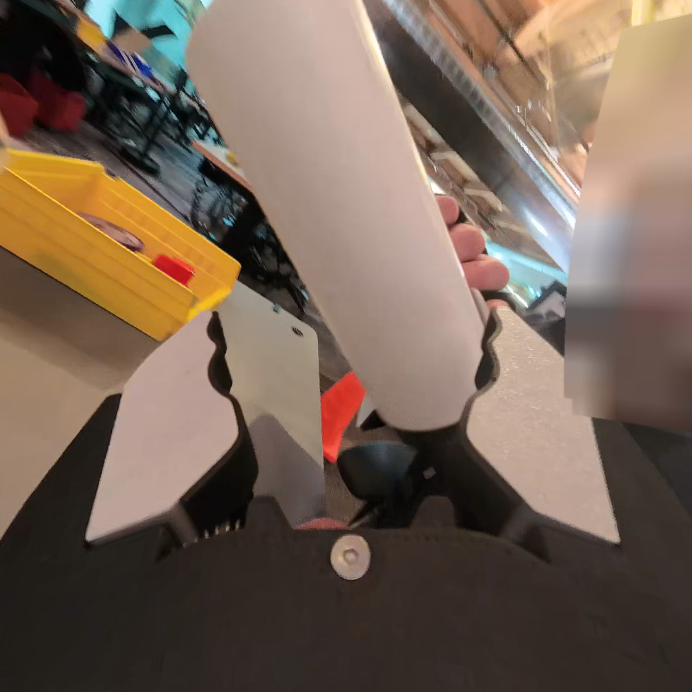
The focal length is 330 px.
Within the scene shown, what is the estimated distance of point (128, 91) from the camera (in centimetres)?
340.0

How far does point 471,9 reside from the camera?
308.9 centimetres

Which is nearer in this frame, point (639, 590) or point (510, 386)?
point (639, 590)

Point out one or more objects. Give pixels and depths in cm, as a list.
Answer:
- pale table (26,361): 33.6 cm
- white bottle (334,192): 11.9 cm
- orange cone (340,408): 165.9 cm
- yellow bin (89,243): 40.9 cm

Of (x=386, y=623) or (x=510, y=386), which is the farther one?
(x=510, y=386)

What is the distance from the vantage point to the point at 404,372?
0.149 metres

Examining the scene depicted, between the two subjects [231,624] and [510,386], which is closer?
[231,624]

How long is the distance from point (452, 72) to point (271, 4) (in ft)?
13.822

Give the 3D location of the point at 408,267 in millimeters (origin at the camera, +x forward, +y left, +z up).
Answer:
(129, -25, 32)

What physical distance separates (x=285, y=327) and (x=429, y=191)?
27.09 inches

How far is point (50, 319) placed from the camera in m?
0.388

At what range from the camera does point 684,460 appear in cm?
28.8

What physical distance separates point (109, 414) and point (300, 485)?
16.01 inches

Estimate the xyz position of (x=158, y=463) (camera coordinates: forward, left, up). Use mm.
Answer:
(69, 38, -23)

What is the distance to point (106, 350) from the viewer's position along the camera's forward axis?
1.340 feet

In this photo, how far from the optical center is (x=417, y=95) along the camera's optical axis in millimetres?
3645

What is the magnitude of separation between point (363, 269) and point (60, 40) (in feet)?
11.967

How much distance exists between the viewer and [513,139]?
3.472 metres
